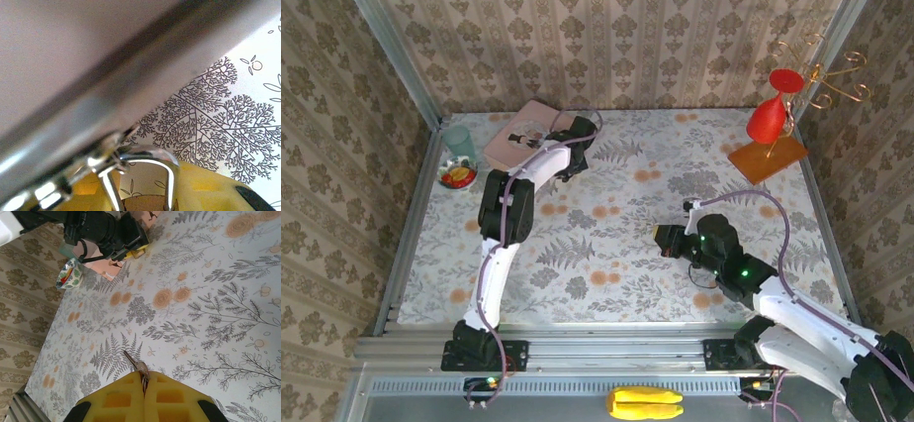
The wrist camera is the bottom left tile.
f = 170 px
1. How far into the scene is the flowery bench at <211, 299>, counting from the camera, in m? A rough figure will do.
Around 0.26 m
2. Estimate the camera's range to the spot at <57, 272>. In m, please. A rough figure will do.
Around 0.75 m
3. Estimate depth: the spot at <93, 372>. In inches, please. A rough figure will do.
Around 15 in
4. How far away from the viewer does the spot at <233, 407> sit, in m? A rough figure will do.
Around 0.19 m
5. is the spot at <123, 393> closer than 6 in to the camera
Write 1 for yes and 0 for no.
1
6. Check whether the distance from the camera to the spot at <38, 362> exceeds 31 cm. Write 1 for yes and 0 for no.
1
